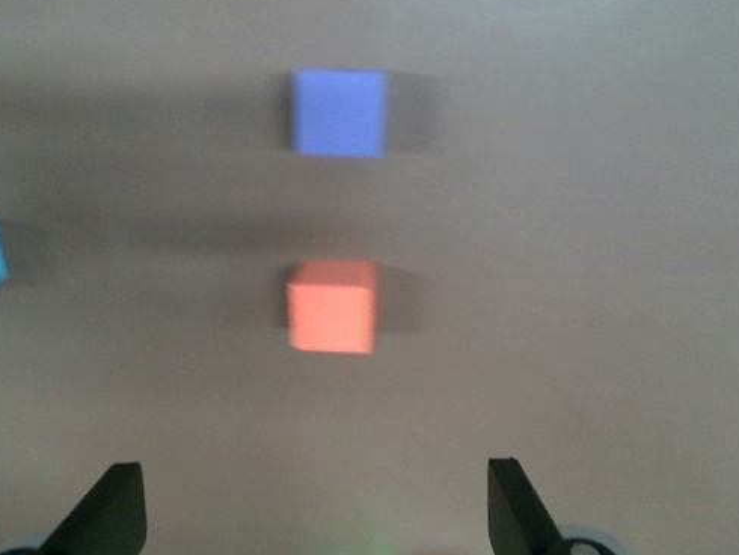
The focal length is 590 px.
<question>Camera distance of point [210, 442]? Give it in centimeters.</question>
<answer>63.0 centimeters from the camera.</answer>
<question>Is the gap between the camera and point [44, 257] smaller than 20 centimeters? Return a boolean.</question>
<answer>False</answer>
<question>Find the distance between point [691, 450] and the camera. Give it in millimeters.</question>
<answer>591 millimeters.</answer>
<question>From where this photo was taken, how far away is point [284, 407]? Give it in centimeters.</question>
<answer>The depth is 60.5 centimeters.</answer>
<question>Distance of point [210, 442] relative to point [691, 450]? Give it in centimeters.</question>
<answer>Around 49.4 centimeters.</answer>
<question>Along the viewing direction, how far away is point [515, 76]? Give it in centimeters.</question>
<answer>It's roughly 46.0 centimeters from the lens.</answer>
